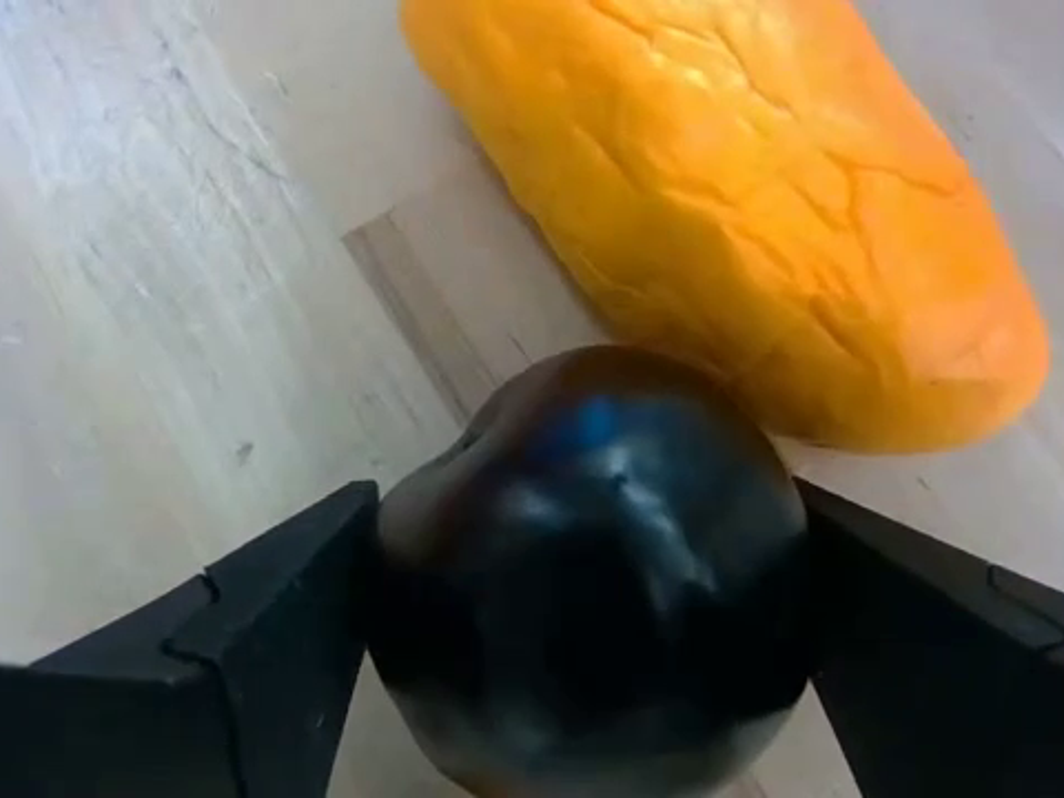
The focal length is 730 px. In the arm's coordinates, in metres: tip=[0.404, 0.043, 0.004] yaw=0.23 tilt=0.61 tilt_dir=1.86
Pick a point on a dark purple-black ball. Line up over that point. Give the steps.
Dark purple-black ball: at (590, 581)
Going straight down, the gripper lands at: (593, 519)
Error right in the picture ≈ -0.002 m
Error up in the picture ≈ -0.009 m
Picture right, in the arm's axes = (cos(yaw), sin(yaw)) = (cos(0.23), sin(0.23)) = (0.974, 0.228)
Picture up, in the arm's axes = (-sin(yaw), cos(yaw)) = (-0.228, 0.974)
Move = error right × picture right + error up × picture up = -0.002 × (0.974, 0.228) + (-0.009) × (-0.228, 0.974) = (0.000, -0.009) m
Target = tip + move = (0.404, 0.043) + (0.000, -0.009) = (0.404, 0.034) m
Distance to move = √(0.000² + (-0.009)²) = 0.009 m
Lined up before the move (within 0.02 m)? 0.009 < 0.02, so yes
